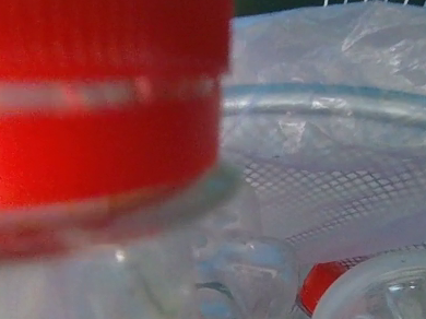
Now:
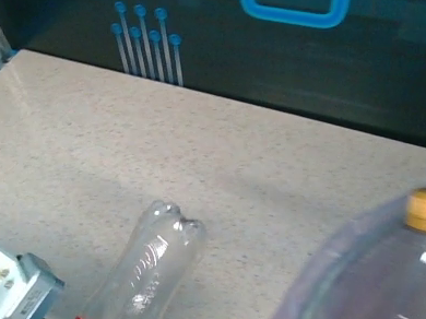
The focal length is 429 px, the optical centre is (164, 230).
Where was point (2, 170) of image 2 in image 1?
out of view
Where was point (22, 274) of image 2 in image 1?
out of view
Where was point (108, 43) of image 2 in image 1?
out of view
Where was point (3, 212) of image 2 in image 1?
out of view
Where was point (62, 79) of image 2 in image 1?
out of view
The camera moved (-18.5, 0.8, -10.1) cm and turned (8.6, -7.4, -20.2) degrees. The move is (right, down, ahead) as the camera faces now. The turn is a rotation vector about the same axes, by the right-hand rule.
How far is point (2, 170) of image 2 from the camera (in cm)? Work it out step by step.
Same point in image 1: out of view, so can't triangulate
Estimated depth: about 68.6 cm
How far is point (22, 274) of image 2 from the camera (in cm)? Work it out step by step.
Same point in image 1: out of view, so can't triangulate
Estimated depth: about 28.5 cm
